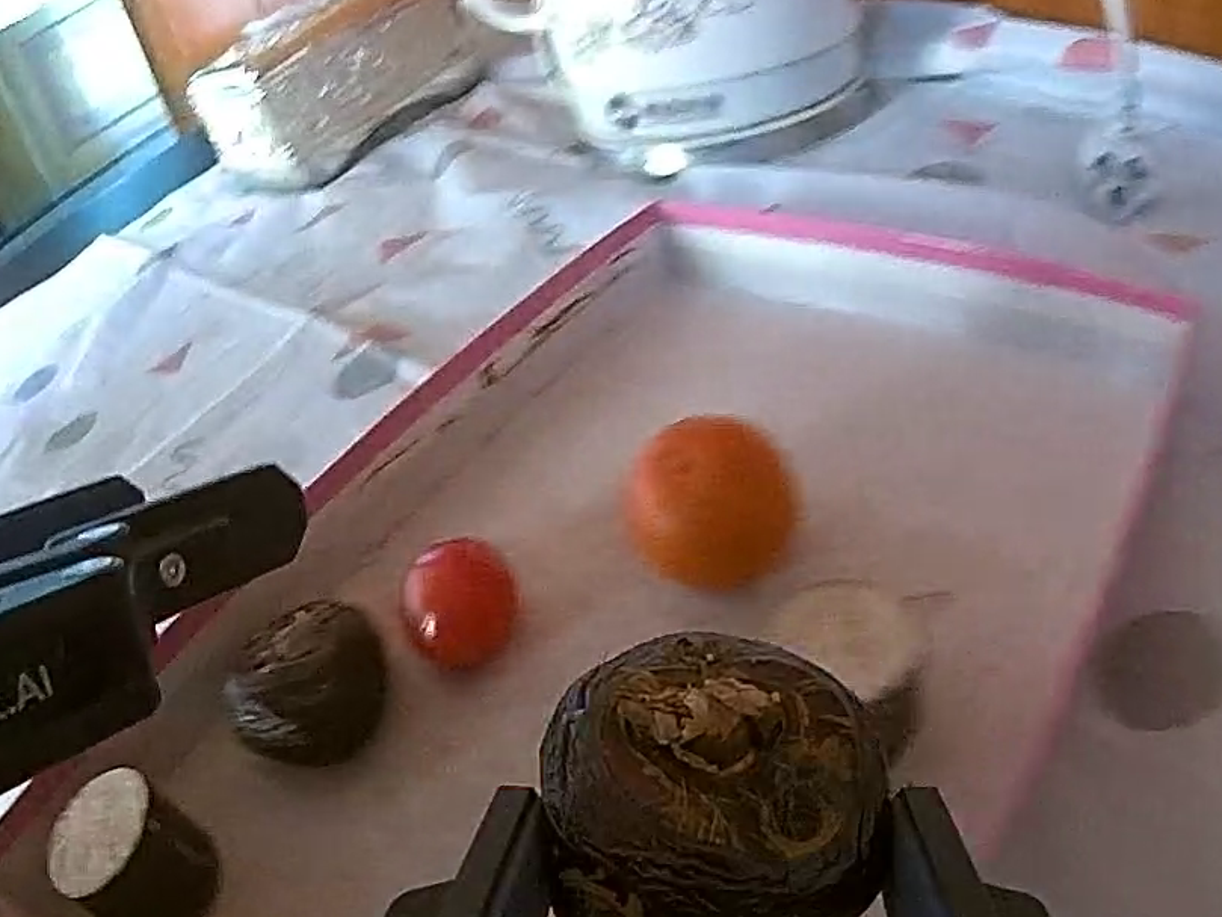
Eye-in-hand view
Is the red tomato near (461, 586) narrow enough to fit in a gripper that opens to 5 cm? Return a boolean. true
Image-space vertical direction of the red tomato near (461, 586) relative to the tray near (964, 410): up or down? down
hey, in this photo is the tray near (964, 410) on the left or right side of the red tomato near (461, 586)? right
